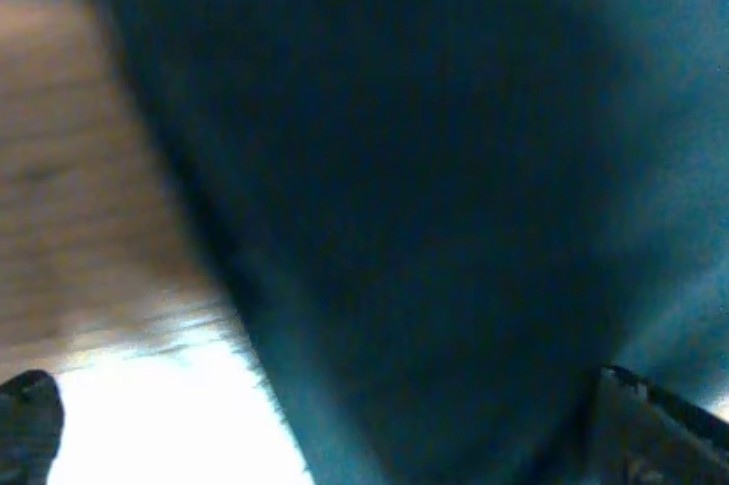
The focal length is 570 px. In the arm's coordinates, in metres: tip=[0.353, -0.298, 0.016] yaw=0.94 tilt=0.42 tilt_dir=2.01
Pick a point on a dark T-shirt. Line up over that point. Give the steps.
Dark T-shirt: at (508, 101)
Going straight down, the gripper lands at: (294, 349)
Gap right in the image ≈ 0.045 m
Gap up in the image ≈ 0.052 m
Image right, in the arm's axes = (cos(yaw), sin(yaw)) = (cos(0.94), sin(0.94)) = (0.590, 0.808)
Image up, in the arm's axes = (-sin(yaw), cos(yaw)) = (-0.808, 0.590)
Move = gap right * image right + gap up * image up = 0.045 * (0.590, 0.808) + 0.052 * (-0.808, 0.590) = (-0.015, 0.067) m
Target = tip + move = (0.353, -0.298) + (-0.015, 0.067) = (0.338, -0.231) m
Distance to move = sqrt((-0.015)^2 + 0.067^2) = 0.069 m
Lined up to begin with (within 0.02 m)? 0.069 >= 0.02, so no
